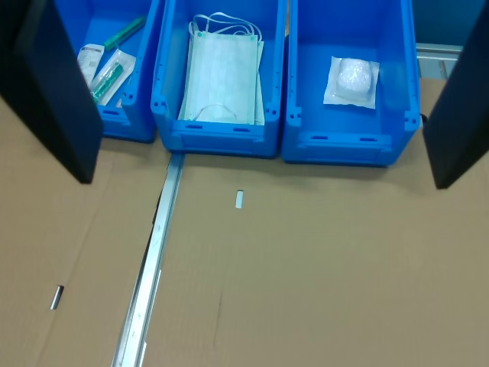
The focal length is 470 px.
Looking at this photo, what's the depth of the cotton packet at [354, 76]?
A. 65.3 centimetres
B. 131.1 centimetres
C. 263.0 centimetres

A

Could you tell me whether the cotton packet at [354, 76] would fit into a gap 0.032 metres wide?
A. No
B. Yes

A

